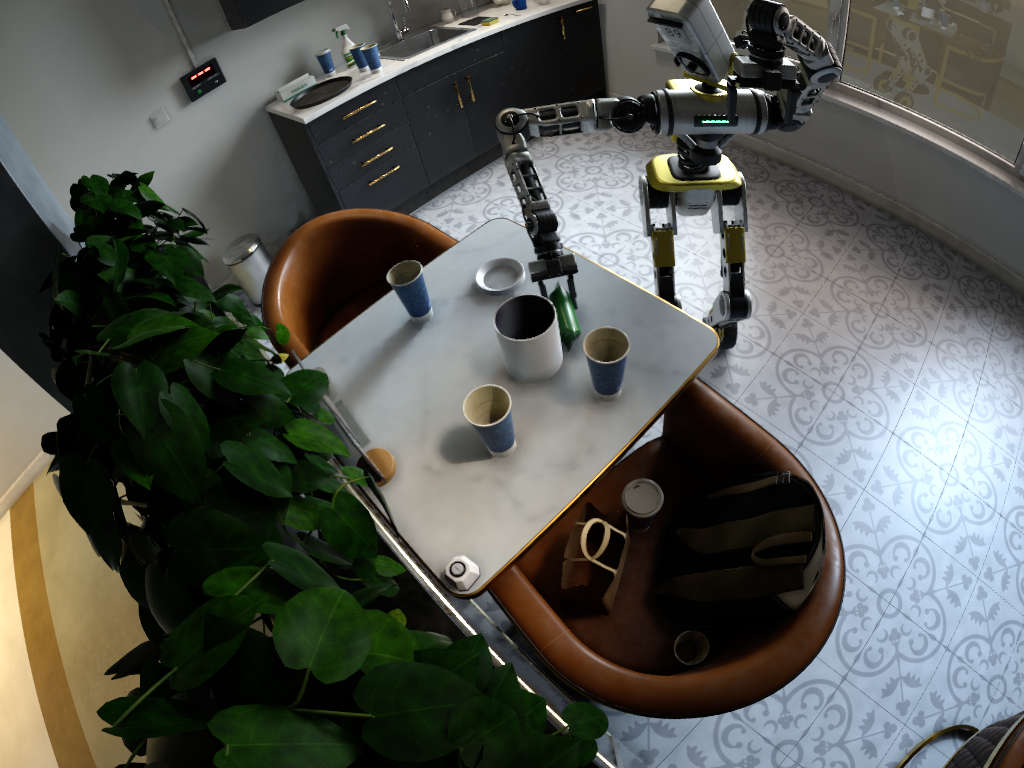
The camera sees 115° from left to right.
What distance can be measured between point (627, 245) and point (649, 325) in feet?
4.670

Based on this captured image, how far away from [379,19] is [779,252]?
2.661m

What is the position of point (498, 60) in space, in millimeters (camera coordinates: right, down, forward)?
(-80, -1915, 2613)

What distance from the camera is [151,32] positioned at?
1669mm

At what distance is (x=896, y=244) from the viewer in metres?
2.182

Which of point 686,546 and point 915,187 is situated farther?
point 915,187

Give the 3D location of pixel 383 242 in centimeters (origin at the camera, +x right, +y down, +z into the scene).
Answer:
(-46.3, -50.9, 175.5)

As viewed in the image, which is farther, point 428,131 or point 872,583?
point 428,131

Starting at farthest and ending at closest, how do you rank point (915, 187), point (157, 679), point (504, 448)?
point (915, 187), point (504, 448), point (157, 679)

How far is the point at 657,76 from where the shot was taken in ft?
9.783

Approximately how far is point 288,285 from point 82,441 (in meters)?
1.362

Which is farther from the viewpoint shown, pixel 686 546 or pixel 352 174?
pixel 352 174

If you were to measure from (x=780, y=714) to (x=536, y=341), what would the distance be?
1.342 m

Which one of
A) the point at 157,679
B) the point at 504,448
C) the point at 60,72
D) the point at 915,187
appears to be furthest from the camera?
the point at 915,187

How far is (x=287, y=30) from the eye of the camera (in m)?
2.174

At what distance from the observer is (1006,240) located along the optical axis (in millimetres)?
1763

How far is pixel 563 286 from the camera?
129.0 centimetres

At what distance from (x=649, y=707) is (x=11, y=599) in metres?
3.440

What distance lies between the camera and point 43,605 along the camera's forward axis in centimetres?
174.7

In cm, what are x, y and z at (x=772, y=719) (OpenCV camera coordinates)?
(78.9, 101.6, 117.5)

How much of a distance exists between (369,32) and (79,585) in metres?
3.498

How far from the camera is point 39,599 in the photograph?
1771 millimetres

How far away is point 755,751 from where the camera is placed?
1.129 m
